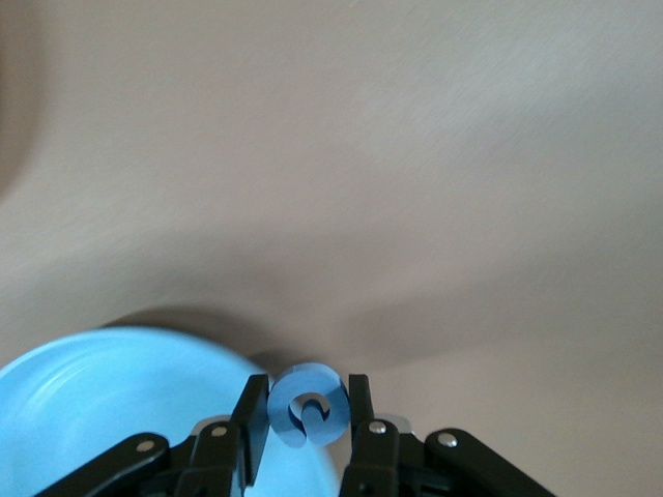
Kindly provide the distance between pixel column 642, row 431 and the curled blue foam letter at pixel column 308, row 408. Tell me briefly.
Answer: About 191 mm, straight-line.
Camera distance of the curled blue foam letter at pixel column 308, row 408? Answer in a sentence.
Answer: The curled blue foam letter at pixel column 308, row 408 sits about 148 mm away.
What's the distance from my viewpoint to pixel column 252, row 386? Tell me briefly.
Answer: 146 mm or so.
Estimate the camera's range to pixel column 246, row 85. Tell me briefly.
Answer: About 192 mm.
